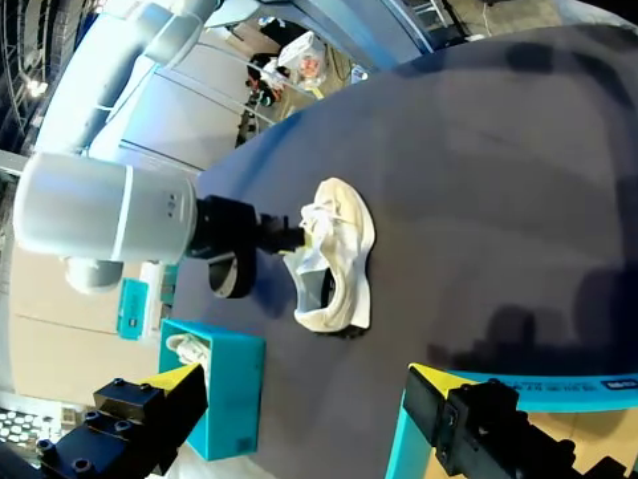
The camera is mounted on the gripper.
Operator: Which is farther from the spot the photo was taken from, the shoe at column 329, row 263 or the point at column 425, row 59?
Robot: The point at column 425, row 59
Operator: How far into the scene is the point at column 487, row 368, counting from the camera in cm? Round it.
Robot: 30 cm
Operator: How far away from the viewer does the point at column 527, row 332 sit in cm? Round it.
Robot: 28 cm
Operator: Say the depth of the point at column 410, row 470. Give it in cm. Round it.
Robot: 25 cm
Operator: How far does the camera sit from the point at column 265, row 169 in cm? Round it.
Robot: 81 cm
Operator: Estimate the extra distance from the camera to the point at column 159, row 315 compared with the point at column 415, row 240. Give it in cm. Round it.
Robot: 142 cm
